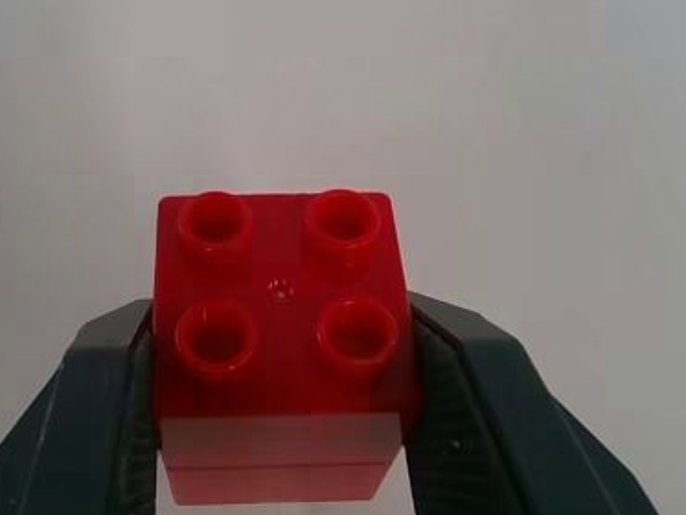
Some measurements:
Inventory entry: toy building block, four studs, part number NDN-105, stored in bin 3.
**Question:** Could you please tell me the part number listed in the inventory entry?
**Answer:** The part number listed is NDN-105.

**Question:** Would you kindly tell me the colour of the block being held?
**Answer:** Red

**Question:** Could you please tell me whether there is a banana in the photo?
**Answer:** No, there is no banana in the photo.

**Question:** What depth does the camera see the point at (444,335) at in centimetres? Spell it out.
**Answer:** Eight centimetres.

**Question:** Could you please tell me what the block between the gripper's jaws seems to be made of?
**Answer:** Shiny plastic

**Question:** If I'm looking through this camera, how far away is the red cube at (282,344) in centimetres? Spell it out.
**Answer:** Eight centimetres.

**Question:** quick q: the point at (401,427) farther from cam than the point at (508,497)? True or false?
**Answer:** True.

**Question:** Is the point at (232,197) located more distant from the camera compared to the point at (495,431)? True or false?
**Answer:** True.

